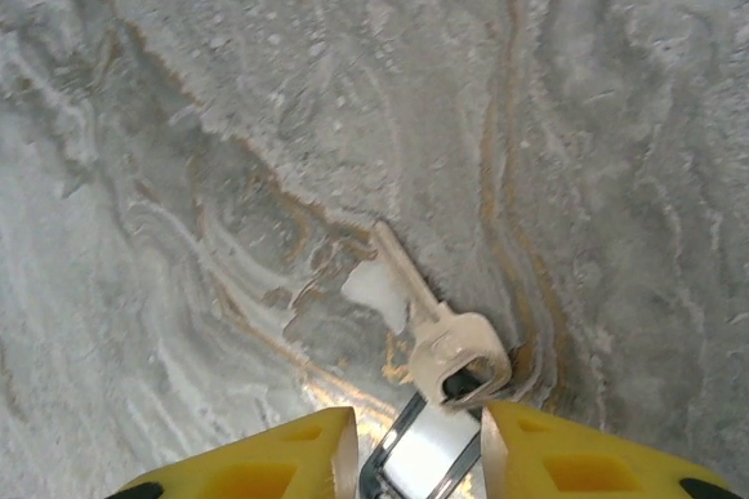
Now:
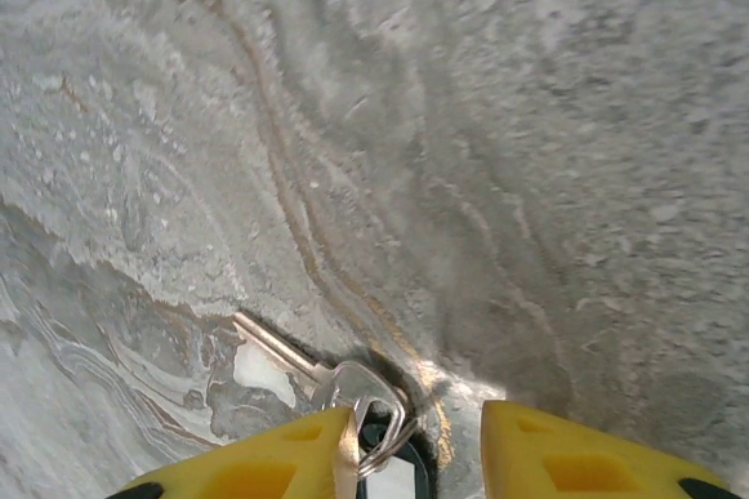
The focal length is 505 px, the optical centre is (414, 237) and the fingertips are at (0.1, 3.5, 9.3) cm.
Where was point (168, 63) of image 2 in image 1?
out of view
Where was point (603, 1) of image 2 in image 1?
out of view
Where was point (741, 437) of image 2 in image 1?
out of view
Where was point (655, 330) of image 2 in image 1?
out of view
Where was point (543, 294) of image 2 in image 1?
[708, 300]
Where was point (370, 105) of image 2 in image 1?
[614, 99]
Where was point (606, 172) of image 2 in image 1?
out of view
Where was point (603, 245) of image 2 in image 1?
out of view
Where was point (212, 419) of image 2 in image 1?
[290, 322]
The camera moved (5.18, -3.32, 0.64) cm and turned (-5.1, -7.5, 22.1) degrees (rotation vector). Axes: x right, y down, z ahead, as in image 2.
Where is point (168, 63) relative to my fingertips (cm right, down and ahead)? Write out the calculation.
Same point in image 1: out of view, so can't triangulate
Depth by eye ≈ 12.2 cm
Right of the camera = (x − centre x) × depth ÷ focal length = (168 − 414) × 12.2 ÷ 505 = -5.9 cm
Down from the camera = (y − centre y) × depth ÷ focal length = (63 − 237) × 12.2 ÷ 505 = -4.2 cm
Offset = (right, down, depth) − fingertips = (-5.9, -4.2, 12.2) − (0.1, 3.5, 9.3) = (-6.0, -7.7, 2.9) cm
Would the fingertips close on that exact spot? no
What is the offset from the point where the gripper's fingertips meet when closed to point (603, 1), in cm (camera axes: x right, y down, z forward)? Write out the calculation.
Same point in image 1: out of view, so can't triangulate
Depth by eye ≈ 7.6 cm
Right of the camera = (x − centre x) × depth ÷ focal length = (603 − 414) × 7.6 ÷ 505 = 2.8 cm
Down from the camera = (y − centre y) × depth ÷ focal length = (1 − 237) × 7.6 ÷ 505 = -3.6 cm
Offset = (right, down, depth) − fingertips = (2.8, -3.6, 7.6) − (0.1, 3.5, 9.3) = (2.7, -7.1, -1.7) cm
Would the fingertips close on that exact spot? no
